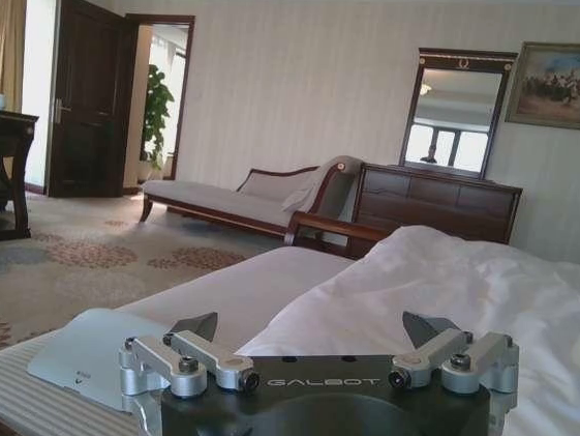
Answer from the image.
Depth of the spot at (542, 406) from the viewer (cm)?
Depth: 39.6 cm.
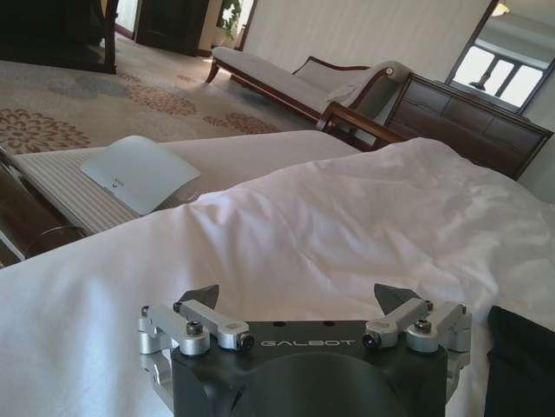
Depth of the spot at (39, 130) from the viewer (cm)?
Depth: 159.4 cm.
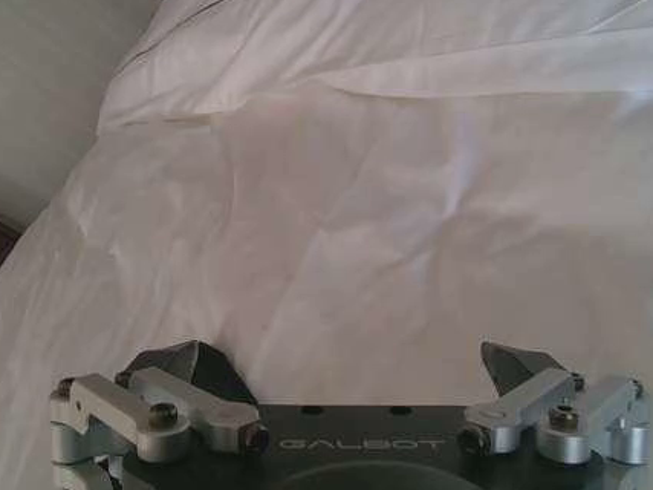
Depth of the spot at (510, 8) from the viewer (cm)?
Depth: 34.7 cm.
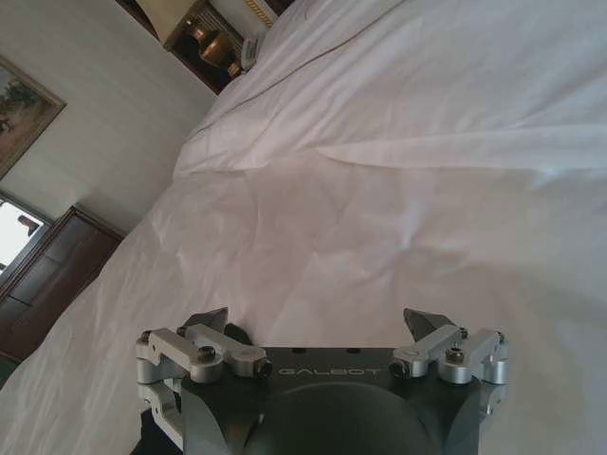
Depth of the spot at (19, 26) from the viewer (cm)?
Depth: 280.1 cm.
